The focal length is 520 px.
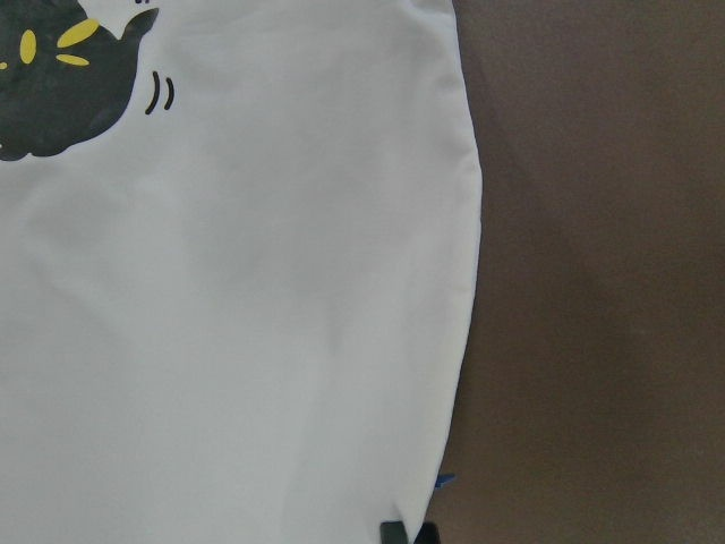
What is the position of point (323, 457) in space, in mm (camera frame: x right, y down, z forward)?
(-18, 82, 231)

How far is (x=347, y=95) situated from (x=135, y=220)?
0.416 feet

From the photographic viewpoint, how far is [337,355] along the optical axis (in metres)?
0.238

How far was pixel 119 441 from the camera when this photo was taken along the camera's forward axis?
25.4 cm

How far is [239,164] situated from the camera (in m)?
0.263

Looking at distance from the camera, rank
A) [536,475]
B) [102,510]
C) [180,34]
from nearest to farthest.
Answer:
1. [536,475]
2. [102,510]
3. [180,34]

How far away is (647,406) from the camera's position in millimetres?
217

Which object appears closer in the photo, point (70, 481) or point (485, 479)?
point (485, 479)

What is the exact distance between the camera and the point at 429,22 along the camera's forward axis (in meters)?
0.249

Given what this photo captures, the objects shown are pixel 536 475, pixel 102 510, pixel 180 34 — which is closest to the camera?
pixel 536 475

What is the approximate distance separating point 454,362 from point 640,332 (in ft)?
0.257

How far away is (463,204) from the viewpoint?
237mm

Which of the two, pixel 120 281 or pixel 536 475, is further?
pixel 120 281

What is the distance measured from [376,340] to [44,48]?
0.828 ft

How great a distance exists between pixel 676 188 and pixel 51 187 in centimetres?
30.9

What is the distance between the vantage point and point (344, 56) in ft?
0.842

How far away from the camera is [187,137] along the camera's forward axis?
0.270 metres

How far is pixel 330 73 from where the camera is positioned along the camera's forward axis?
258mm

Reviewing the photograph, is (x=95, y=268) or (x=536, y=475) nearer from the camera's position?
(x=536, y=475)

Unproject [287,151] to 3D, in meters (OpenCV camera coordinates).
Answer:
(-0.038, -0.059, 0.259)

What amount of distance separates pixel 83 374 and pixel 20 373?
37 millimetres

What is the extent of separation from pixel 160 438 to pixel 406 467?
120 millimetres

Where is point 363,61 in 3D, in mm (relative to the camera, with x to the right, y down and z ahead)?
(0, -101, 254)
